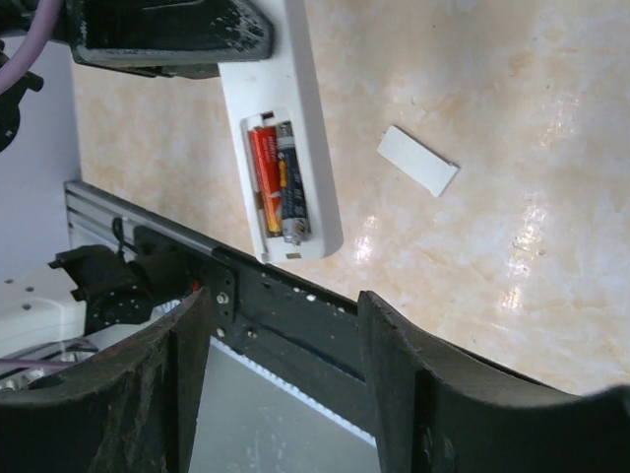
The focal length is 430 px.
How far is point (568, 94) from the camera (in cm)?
25.3
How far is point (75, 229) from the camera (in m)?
0.712
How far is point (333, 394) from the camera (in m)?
0.426
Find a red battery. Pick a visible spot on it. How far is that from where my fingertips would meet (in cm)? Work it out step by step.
Where the fingertips would meet: pixel (284, 298), depth: about 14.9 cm
Red battery: pixel (262, 135), depth: about 17.2 cm
Forward = object depth - fingertip depth = 17.2 - 14.9 = 2.3 cm
Right of the fingertips: about -0.9 cm
Down from the fingertips: about -6.2 cm
Straight-line distance = sqrt(forward^2 + right^2 + down^2) = sqrt(2.3^2 + (-0.9)^2 + (-6.2)^2) = 6.7 cm
